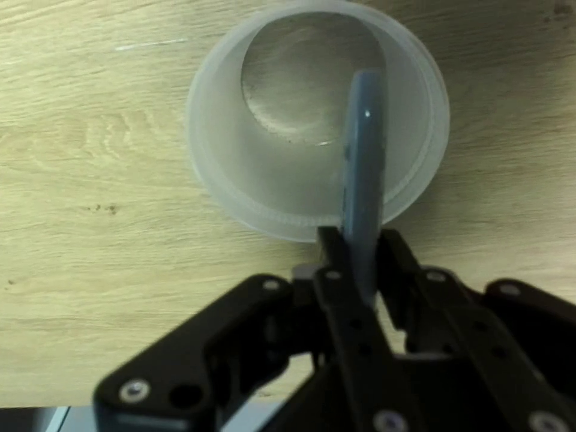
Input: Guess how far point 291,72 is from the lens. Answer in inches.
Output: I'd estimate 10.3 inches.
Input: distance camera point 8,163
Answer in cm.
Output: It's 30.6 centimetres away.
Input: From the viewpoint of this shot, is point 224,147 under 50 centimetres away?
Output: Yes.
